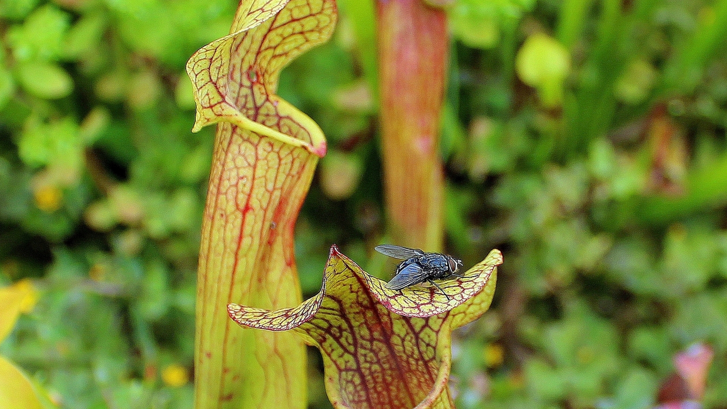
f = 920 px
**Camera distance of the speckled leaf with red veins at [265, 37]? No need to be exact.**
Seen from the camera, the speckled leaf with red veins at [265, 37] lies at a depth of 0.13 meters.

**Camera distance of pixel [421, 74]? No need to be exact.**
Seen from the camera, pixel [421, 74] lies at a depth of 0.18 meters.

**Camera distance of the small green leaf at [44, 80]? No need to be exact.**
Seen from the camera, the small green leaf at [44, 80] lies at a depth of 0.21 meters.

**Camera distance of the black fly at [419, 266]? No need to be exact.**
Seen from the camera, the black fly at [419, 266] lies at a depth of 0.13 meters.

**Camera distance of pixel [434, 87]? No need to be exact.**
Seen from the camera, pixel [434, 87] lies at a depth of 0.18 meters.

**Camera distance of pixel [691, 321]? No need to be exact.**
Seen from the camera, pixel [691, 321] lies at a depth of 0.23 meters.

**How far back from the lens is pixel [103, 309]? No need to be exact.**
Along the camera's viewing axis, pixel [103, 309] is 0.23 meters out.

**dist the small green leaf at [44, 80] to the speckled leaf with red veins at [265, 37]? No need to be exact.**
The small green leaf at [44, 80] and the speckled leaf with red veins at [265, 37] are 0.10 meters apart.

